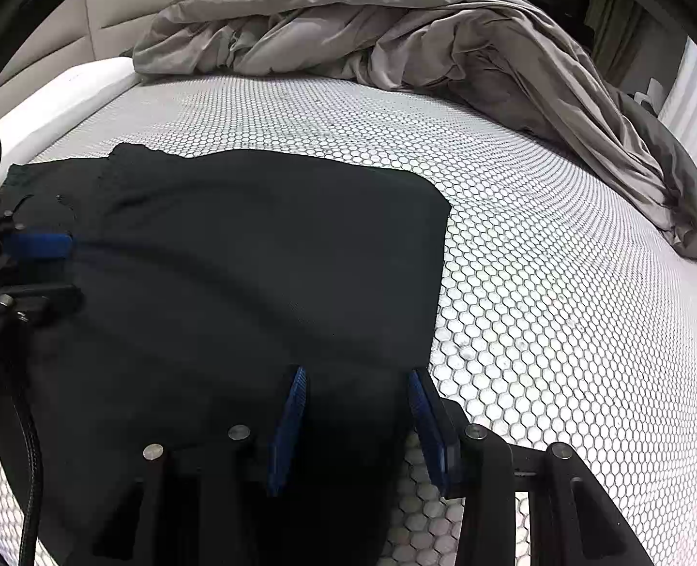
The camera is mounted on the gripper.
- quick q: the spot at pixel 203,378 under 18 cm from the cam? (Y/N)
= Y.
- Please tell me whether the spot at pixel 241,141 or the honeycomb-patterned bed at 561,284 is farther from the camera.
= spot at pixel 241,141
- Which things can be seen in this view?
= Dark cloth, mattress, crumpled bedding, gripper fingers
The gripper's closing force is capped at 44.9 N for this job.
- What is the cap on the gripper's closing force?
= 44.9 N
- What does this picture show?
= Black robotic gripper fingers with blue pads reach over a dark piece of fabric lying on a white honeycomb-patterned mattress, with crumpled grey-brown bedding behind it.
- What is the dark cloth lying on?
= A white patterned mattress
